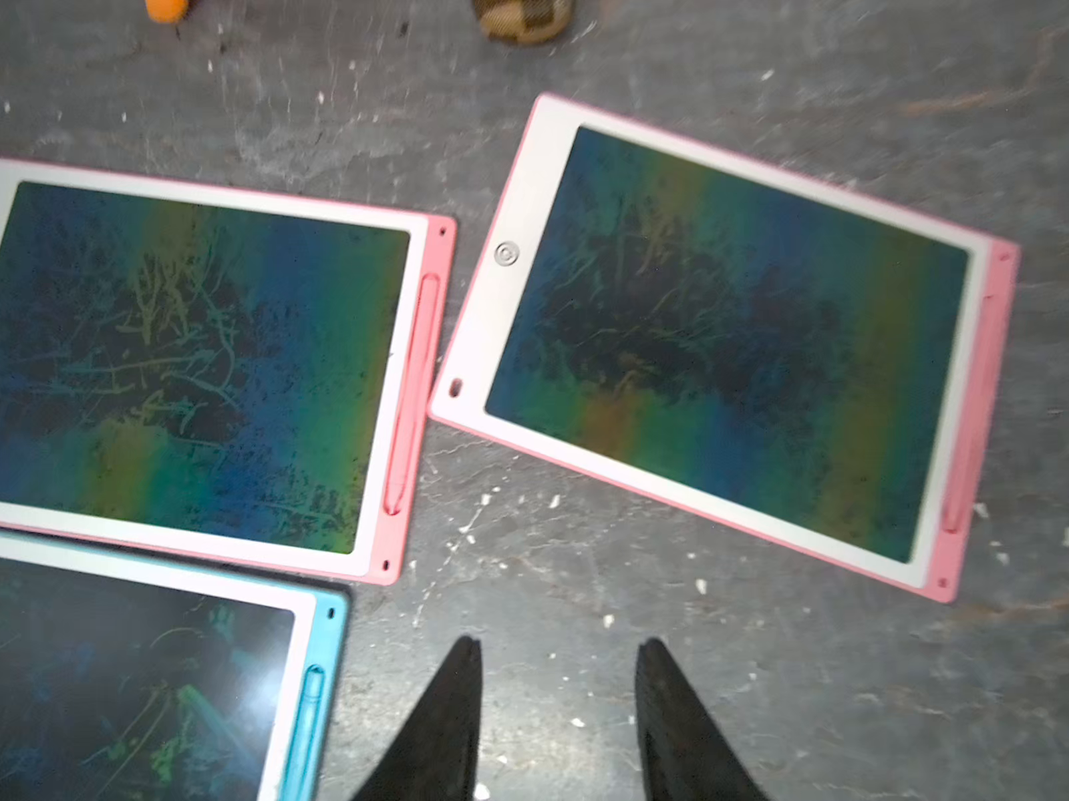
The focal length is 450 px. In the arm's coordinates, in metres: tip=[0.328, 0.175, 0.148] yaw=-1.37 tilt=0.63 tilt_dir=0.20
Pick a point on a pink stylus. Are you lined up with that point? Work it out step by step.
Pink stylus: at (412, 388)
Going straight down, the gripper lands at: (572, 555)
Gap right in the picture ≈ -0.087 m
Gap up in the picture ≈ 0.080 m
Picture right, in the arm's axes = (cos(yaw), sin(yaw)) = (cos(-1.37), sin(-1.37)) = (0.199, -0.980)
Picture up, in the arm's axes = (-sin(yaw), cos(yaw)) = (0.980, 0.199)
Move = gap right · picture right + gap up · picture up = -0.087 · (0.199, -0.980) + 0.080 · (0.980, 0.199) = (0.061, 0.101) m
Goal = tip + move = (0.328, 0.175) + (0.061, 0.101) = (0.389, 0.276) m
Distance to move = √(0.061² + 0.101²) = 0.118 m
Lined up (within 0.02 m)? 0.118 ≥ 0.02, so no
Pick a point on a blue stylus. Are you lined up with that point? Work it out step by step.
Blue stylus: at (311, 721)
Going straight down, the gripper lands at: (572, 555)
Gap right in the picture ≈ -0.126 m
Gap up in the picture ≈ -0.073 m
Picture right, in the arm's axes = (cos(yaw), sin(yaw)) = (cos(-1.37), sin(-1.37)) = (0.199, -0.980)
Picture up, in the arm's axes = (-sin(yaw), cos(yaw)) = (0.980, 0.199)
Move = gap right · picture right + gap up · picture up = -0.126 · (0.199, -0.980) + (-0.073) · (0.980, 0.199) = (-0.097, 0.109) m
Goal = tip + move = (0.328, 0.175) + (-0.097, 0.109) = (0.231, 0.284) m
Distance to move = √((-0.097)² + 0.109²) = 0.146 m
Lined up (within 0.02 m)? 0.146 ≥ 0.02, so no
